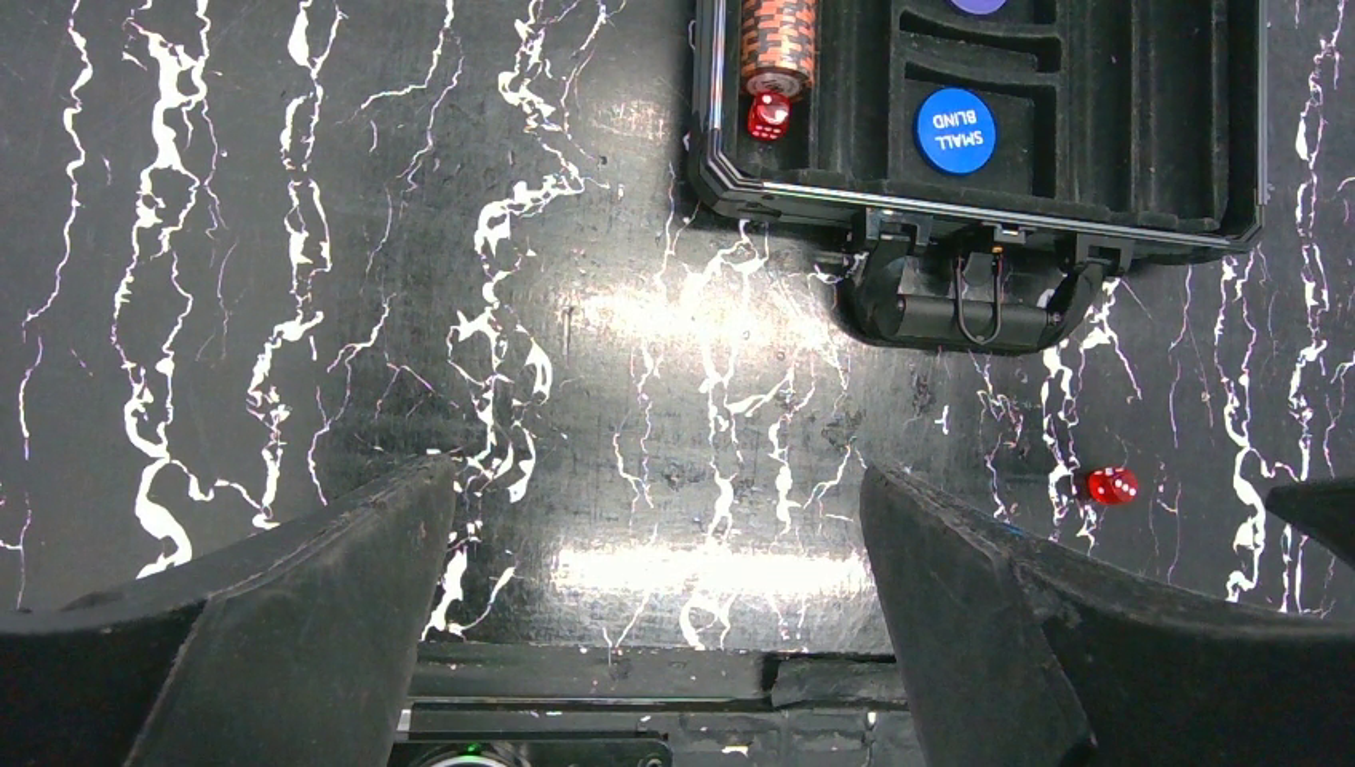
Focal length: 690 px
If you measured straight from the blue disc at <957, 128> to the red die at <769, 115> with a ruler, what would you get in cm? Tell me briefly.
Best guess: 12 centimetres.
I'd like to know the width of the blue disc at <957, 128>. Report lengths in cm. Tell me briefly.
Maybe 5 centimetres.
